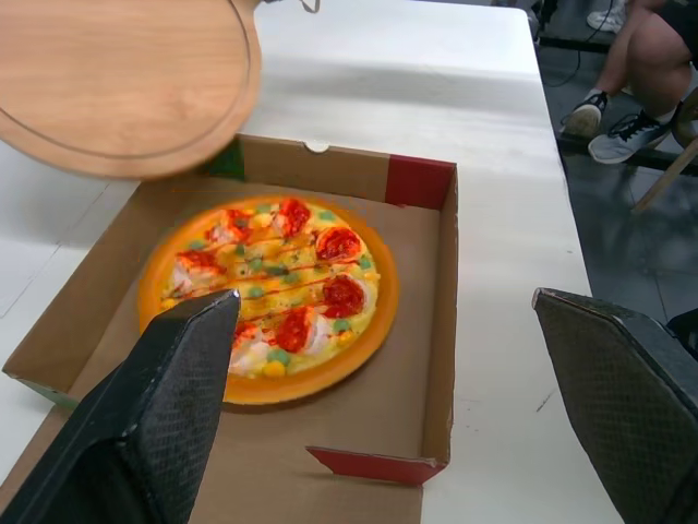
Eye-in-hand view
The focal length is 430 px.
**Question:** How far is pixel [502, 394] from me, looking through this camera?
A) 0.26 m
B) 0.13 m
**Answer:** A)

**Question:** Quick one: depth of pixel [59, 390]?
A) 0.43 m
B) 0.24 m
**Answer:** B)

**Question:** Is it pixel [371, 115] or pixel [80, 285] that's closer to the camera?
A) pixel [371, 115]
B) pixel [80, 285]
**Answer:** B)

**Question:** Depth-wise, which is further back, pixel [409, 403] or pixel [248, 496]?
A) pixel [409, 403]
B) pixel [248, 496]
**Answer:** A)

